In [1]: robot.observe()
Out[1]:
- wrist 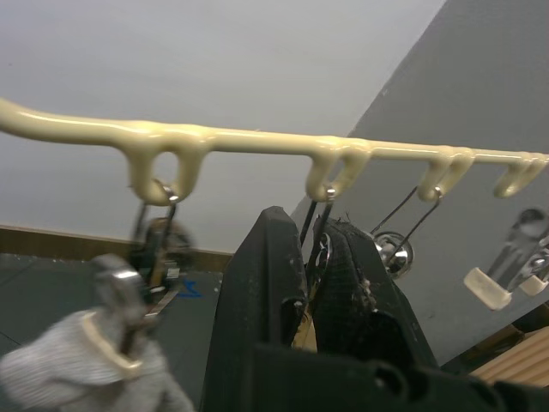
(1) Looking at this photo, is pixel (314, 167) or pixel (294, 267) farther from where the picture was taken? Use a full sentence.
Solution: Of pixel (314, 167) and pixel (294, 267), the one sitting further away is pixel (314, 167).
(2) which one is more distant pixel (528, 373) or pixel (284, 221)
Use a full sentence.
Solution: Of pixel (528, 373) and pixel (284, 221), the one sitting further away is pixel (528, 373).
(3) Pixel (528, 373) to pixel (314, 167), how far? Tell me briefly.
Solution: Pixel (528, 373) and pixel (314, 167) are 49.4 centimeters apart.
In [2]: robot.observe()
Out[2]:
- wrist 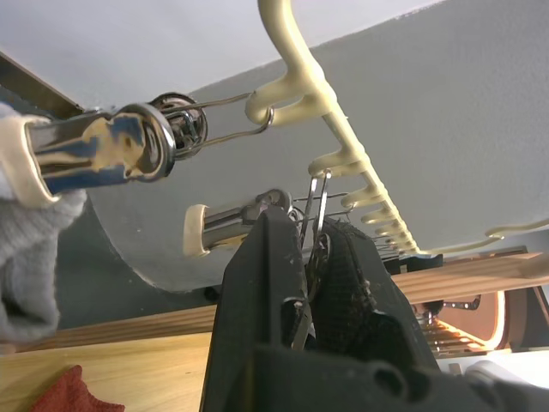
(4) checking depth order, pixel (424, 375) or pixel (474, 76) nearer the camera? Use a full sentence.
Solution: Checking pixel (424, 375) against pixel (474, 76), the one with less depth is pixel (424, 375).
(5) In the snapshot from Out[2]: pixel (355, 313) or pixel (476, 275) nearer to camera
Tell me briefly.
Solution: Depth-wise, of pixel (355, 313) and pixel (476, 275), the nearer is pixel (355, 313).
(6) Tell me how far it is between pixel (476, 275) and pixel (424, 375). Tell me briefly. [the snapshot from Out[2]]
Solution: As the crow flies, pixel (476, 275) to pixel (424, 375) is 50.8 centimeters.
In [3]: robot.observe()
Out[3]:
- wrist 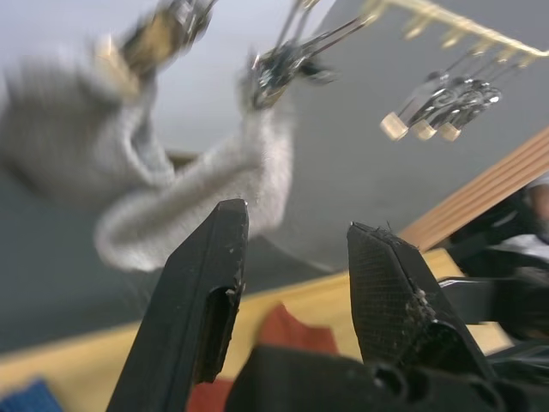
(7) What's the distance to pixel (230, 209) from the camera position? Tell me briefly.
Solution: In camera coordinates, pixel (230, 209) has a depth of 8.5 centimeters.
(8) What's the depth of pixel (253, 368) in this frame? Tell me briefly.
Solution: In camera coordinates, pixel (253, 368) has a depth of 4.7 centimeters.
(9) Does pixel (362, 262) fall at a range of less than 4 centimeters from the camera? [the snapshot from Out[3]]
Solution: no
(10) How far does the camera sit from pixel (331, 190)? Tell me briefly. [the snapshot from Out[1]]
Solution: The camera is separated from pixel (331, 190) by 10.1 centimeters.
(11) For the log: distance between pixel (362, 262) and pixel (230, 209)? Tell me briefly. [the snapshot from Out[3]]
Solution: The estimated distance from pixel (230, 209) to pixel (362, 262) is 3.6 centimeters.
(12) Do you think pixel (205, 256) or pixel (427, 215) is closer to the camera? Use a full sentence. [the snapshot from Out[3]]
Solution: Of pixel (205, 256) and pixel (427, 215), nearest the camera position is pixel (205, 256).
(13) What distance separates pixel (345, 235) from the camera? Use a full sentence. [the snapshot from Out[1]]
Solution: Relative to the camera, pixel (345, 235) sits at a depth of 8.4 centimeters.
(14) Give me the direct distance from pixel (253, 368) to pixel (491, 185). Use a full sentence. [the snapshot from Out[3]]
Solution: Pixel (491, 185) lies at a distance from pixel (253, 368) of about 83.5 centimeters.
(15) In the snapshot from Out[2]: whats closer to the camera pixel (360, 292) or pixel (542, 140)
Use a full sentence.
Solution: Of pixel (542, 140) and pixel (360, 292), the one nearer the lens is pixel (360, 292).
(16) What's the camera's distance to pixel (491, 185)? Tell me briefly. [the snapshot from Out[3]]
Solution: Judging by eye, pixel (491, 185) is 72.8 centimeters from the camera.
